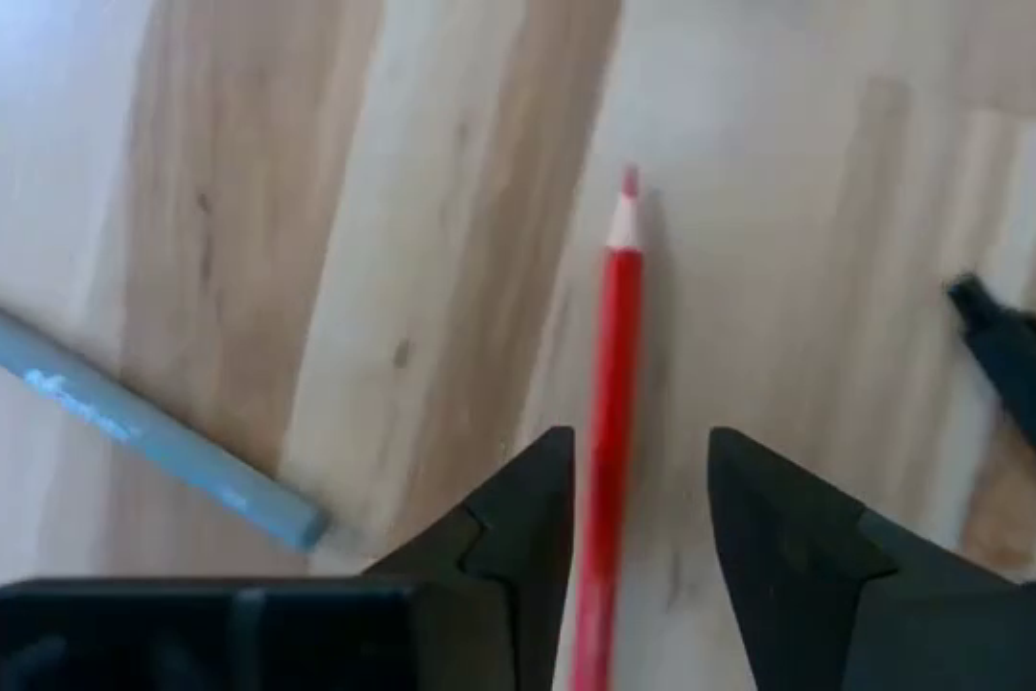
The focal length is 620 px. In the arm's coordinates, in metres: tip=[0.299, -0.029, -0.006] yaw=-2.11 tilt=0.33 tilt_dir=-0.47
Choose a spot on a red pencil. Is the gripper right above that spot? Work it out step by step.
Red pencil: at (620, 365)
Spot straight below the gripper: (649, 450)
Error right in the picture ~ -0.005 m
Error up in the picture ~ 0.017 m
Picture right, in the arm's axes = (cos(yaw), sin(yaw)) = (cos(-2.11), sin(-2.11)) = (-0.513, -0.858)
Picture up, in the arm's axes = (-sin(yaw), cos(yaw)) = (0.858, -0.513)
Move = error right * picture right + error up * picture up = -0.005 * (-0.513, -0.858) + 0.017 * (0.858, -0.513) = (0.017, -0.004) m
Goal = tip + move = (0.299, -0.029) + (0.017, -0.004) = (0.316, -0.033) m
Distance to move = sqrt(0.017**2 + (-0.004)**2) = 0.017 m
Lined up (within 0.02 m)? 0.017 < 0.02, so yes
